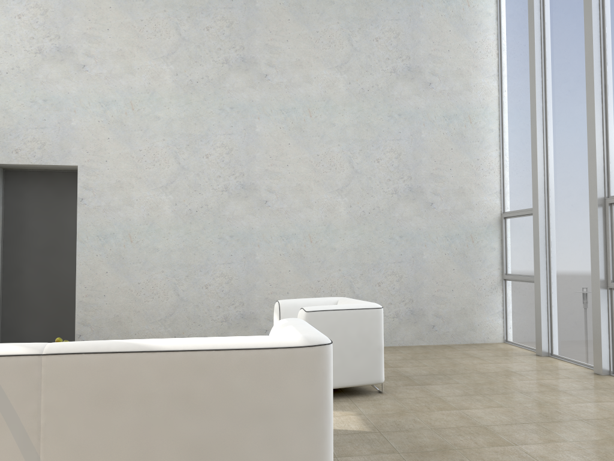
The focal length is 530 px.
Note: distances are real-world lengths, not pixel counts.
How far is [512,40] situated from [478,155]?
1.45 metres

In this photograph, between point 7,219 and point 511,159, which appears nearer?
point 7,219

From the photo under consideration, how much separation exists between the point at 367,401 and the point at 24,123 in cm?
469

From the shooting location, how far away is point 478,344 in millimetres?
6520

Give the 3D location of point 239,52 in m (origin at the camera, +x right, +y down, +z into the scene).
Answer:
(-0.79, -2.09, 6.26)

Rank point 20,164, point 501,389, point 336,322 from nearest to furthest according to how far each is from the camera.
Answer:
point 336,322
point 501,389
point 20,164

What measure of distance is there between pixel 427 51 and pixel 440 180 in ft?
5.32

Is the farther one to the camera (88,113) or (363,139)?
(363,139)

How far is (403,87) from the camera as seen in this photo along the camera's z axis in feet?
21.5

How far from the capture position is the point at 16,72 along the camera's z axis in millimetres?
5845

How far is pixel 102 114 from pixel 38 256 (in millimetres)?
1799

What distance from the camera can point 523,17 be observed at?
20.7 ft

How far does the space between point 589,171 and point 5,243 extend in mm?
6228

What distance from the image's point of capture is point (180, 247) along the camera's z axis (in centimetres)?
604

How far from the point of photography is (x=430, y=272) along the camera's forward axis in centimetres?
651

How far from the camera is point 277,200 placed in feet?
20.5

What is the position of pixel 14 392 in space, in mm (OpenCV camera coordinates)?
(-1246, 692, 2267)

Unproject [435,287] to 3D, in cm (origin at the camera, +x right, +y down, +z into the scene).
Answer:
(157, 70, 652)

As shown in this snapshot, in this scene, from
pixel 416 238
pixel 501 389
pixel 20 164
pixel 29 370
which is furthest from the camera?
pixel 416 238

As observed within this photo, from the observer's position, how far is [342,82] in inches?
254

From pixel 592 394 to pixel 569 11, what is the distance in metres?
3.78

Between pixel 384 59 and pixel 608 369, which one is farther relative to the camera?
pixel 384 59

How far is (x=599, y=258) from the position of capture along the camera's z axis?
16.0 ft
